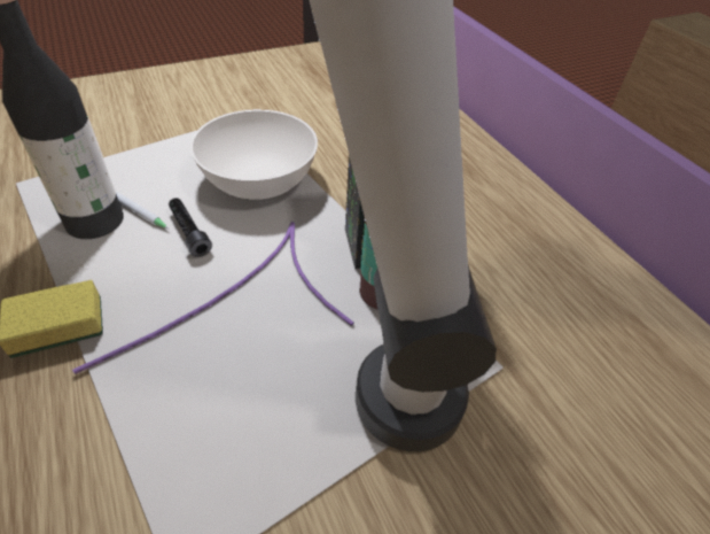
How far are the bottle near x=53, y=125 and the marker near x=141, y=211 from each other?
[A] 150.4 centimeters
[B] 16.7 centimeters
[C] 34.7 centimeters
[D] 72.2 centimeters
-> B
Estimate how far from the lens the sponge near x=49, y=318 is.
[A] 20.3 centimeters
[B] 32.9 centimeters
[C] 53.4 centimeters
-> C
quick check: the bottle near x=53, y=125 or point x=345, y=77 closer to cam?
[A] point x=345, y=77
[B] the bottle near x=53, y=125
-> A
